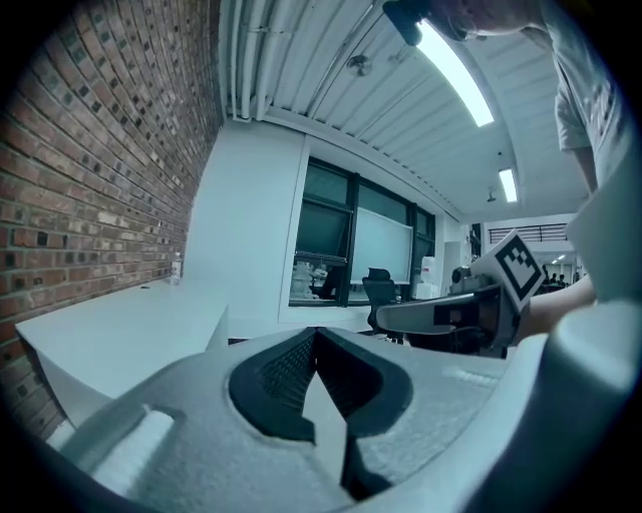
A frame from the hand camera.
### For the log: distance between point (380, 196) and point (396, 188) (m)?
0.38

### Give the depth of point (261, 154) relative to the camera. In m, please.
1.54

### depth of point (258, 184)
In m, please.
1.54

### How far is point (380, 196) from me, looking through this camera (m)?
2.68

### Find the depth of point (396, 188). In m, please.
2.62

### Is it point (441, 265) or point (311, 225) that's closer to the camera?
point (311, 225)

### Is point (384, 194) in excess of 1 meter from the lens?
Yes.

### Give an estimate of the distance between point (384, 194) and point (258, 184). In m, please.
2.34

